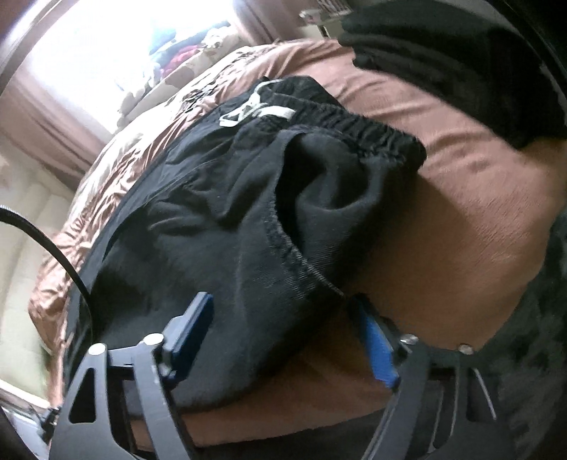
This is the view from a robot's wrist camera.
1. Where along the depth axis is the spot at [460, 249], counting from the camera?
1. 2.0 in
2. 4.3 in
2.
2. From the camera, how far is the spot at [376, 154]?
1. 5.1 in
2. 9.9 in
1.
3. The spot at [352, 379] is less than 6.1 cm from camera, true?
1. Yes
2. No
2.
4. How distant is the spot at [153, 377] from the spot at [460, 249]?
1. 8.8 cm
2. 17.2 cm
2.
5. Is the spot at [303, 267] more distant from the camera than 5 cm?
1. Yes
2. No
1.
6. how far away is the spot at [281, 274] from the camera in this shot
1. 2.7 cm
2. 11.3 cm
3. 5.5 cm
2.
